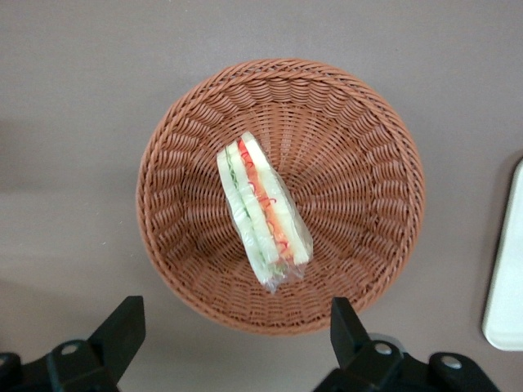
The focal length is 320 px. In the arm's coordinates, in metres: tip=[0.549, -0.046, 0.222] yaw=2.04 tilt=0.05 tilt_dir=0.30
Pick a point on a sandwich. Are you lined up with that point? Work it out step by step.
Sandwich: at (261, 211)
Spot straight below the gripper: (249, 233)
Gap right in the picture ≈ 0.010 m
Gap up in the picture ≈ 0.018 m
Picture right, in the arm's axes = (cos(yaw), sin(yaw)) = (cos(2.04), sin(2.04)) = (-0.452, 0.892)
Picture up, in the arm's axes = (-sin(yaw), cos(yaw)) = (-0.892, -0.452)
Move = gap right × picture right + gap up × picture up = 0.010 × (-0.452, 0.892) + 0.018 × (-0.892, -0.452) = (-0.021, 0.001) m
Goal = tip + move = (0.549, -0.046) + (-0.021, 0.001) = (0.528, -0.045) m
Distance to move = √((-0.021)² + 0.001²) = 0.021 m
Lined up (within 0.02 m)? 0.021 ≥ 0.02, so no
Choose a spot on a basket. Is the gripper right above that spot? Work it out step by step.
Basket: at (351, 196)
Spot straight below the gripper: (249, 233)
Gap right in the picture ≈ 0.111 m
Gap up in the picture ≈ 0.012 m
Picture right, in the arm's axes = (cos(yaw), sin(yaw)) = (cos(2.04), sin(2.04)) = (-0.452, 0.892)
Picture up, in the arm's axes = (-sin(yaw), cos(yaw)) = (-0.892, -0.452)
Move = gap right × picture right + gap up × picture up = 0.111 × (-0.452, 0.892) + 0.012 × (-0.892, -0.452) = (-0.061, 0.094) m
Goal = tip + move = (0.549, -0.046) + (-0.061, 0.094) = (0.488, 0.048) m
Distance to move = √((-0.061)² + 0.094²) = 0.112 m
Lined up (within 0.02 m)? 0.112 ≥ 0.02, so no
